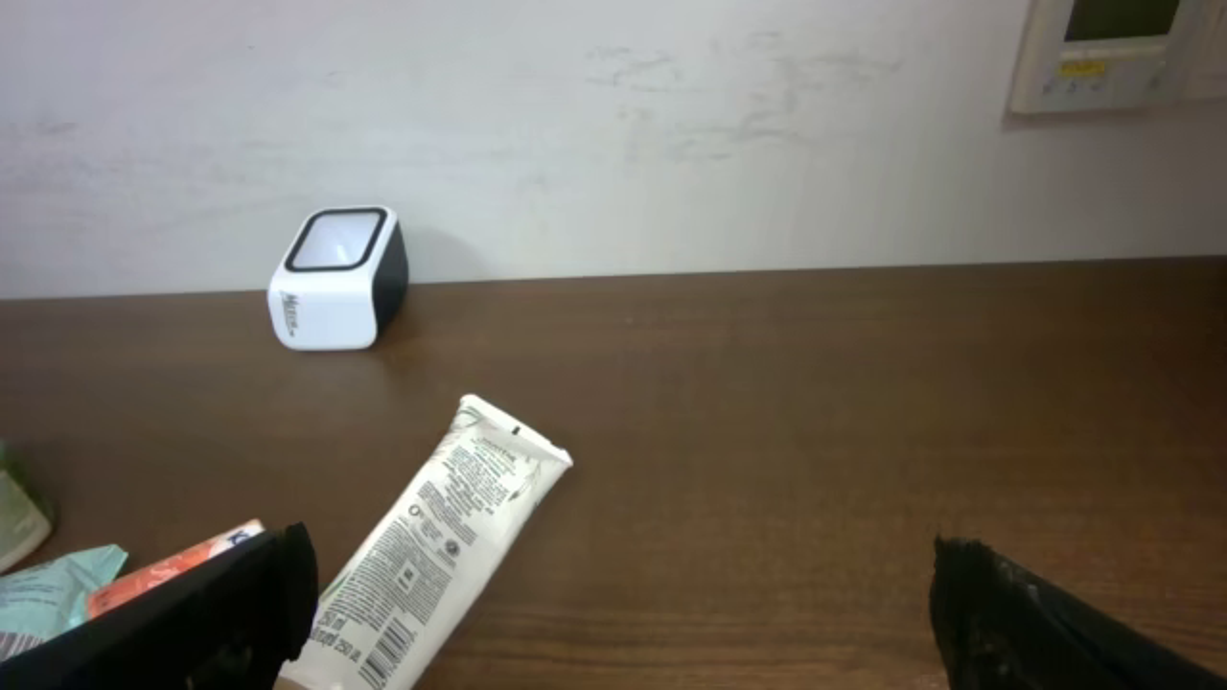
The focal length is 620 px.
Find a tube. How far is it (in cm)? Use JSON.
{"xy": [397, 597], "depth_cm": 25.4}
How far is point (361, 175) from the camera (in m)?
0.597
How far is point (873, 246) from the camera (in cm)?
61.5
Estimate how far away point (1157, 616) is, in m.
0.269
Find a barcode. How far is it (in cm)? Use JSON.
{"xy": [390, 650], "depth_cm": 23.9}
